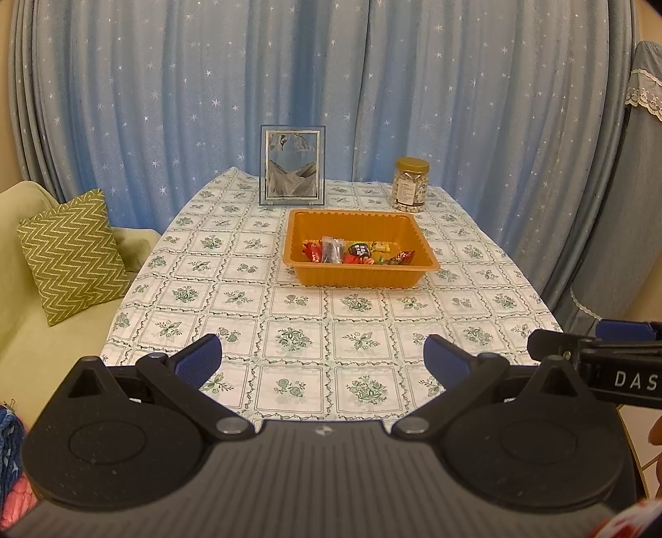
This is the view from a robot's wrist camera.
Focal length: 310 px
> Estimate the distance between the camera and the point at (540, 280).
Options: 632 millimetres | 1342 millimetres
1342 millimetres
> Tell me the distance from the viewpoint to the point at (260, 365).
Options: 210 millimetres | 407 millimetres
407 millimetres
> Camera distance of the point at (375, 130)?
Options: 995 millimetres | 469 millimetres
995 millimetres
